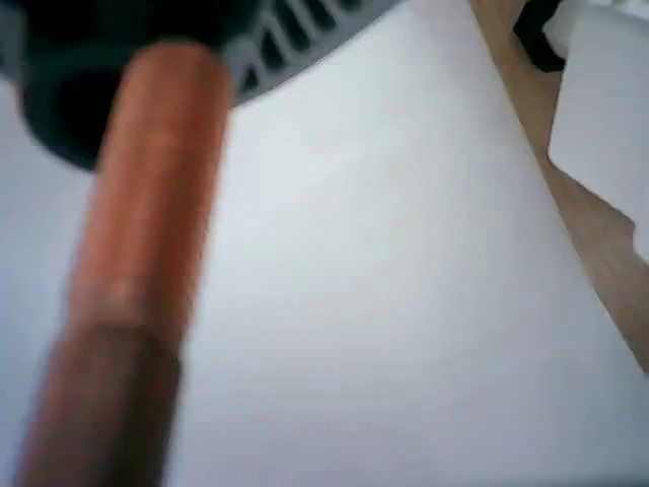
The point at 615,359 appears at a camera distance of 8.2 in.
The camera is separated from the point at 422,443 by 8.1 in.
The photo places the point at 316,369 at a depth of 8.9 in.
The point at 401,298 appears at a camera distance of 9.3 in.
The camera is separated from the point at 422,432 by 8.2 in.
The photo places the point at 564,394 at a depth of 8.1 in.
